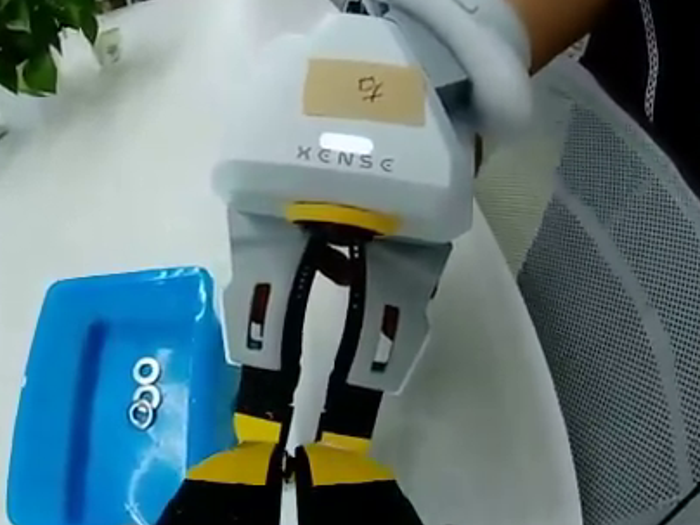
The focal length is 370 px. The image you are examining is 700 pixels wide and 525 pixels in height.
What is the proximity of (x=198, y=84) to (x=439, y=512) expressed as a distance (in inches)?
23.07

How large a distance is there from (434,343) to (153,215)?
10.40 inches

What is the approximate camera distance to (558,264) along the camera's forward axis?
295mm

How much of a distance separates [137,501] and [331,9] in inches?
40.55

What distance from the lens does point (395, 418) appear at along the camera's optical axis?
210mm

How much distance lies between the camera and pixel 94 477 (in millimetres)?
157

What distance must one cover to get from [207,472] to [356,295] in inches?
3.42

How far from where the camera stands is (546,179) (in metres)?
0.313

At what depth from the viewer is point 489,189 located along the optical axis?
0.375 meters

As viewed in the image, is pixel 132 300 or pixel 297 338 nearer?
pixel 297 338

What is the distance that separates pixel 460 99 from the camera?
8.6 centimetres

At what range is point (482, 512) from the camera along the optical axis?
174mm

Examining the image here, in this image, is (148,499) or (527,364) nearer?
(148,499)

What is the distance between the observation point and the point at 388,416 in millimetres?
210

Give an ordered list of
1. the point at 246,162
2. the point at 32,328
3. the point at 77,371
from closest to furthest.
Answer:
the point at 246,162
the point at 77,371
the point at 32,328

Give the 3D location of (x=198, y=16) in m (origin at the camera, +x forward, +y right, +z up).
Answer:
(0.788, -0.385, 0.699)

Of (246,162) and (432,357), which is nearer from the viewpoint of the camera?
(246,162)

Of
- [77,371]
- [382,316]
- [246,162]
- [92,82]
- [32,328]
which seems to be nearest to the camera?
[246,162]

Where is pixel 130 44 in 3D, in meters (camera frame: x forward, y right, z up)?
(0.665, -0.509, 0.556)

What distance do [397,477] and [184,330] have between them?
171 millimetres

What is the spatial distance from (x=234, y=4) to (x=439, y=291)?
3.521 ft

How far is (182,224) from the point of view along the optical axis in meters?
0.295

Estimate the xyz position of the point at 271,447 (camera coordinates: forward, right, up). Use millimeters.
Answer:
(109, -25, -62)
